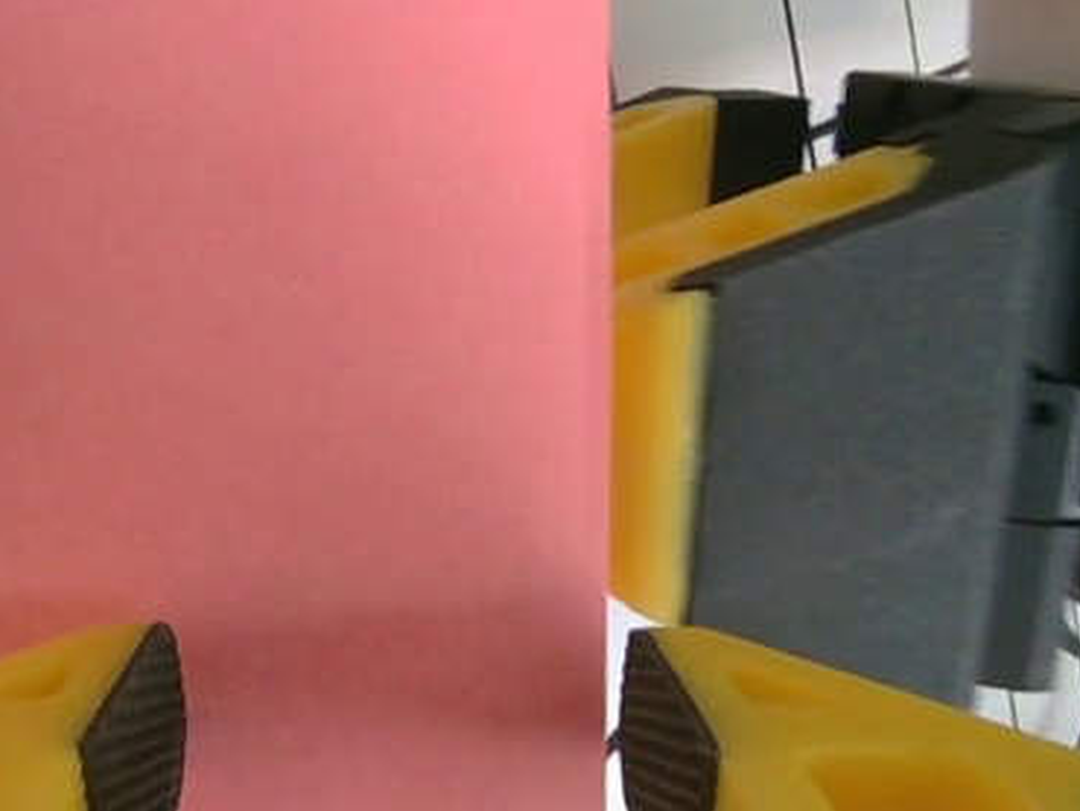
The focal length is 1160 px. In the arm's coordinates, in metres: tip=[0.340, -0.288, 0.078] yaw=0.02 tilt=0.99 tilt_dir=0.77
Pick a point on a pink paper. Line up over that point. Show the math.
Pink paper: at (153, 141)
Where the gripper would land: (388, 674)
Offset right in the image: about -0.023 m
Offset up in the image: about 0.041 m
Image right, in the arm's axes = (cos(yaw), sin(yaw)) = (cos(0.02), sin(0.02)) = (1.000, 0.020)
Image up, in the arm's axes = (-sin(yaw), cos(yaw)) = (-0.020, 1.000)
Move = offset right * image right + offset up * image up = -0.023 * (1.000, 0.020) + 0.041 * (-0.020, 1.000) = (-0.024, 0.041) m
Target = tip + move = (0.340, -0.288) + (-0.024, 0.041) = (0.316, -0.247) m
Length of the move = sqrt((-0.024)^2 + 0.041^2) = 0.048 m
Already lined up (within 0.02 m)? 0.048 >= 0.02, so no
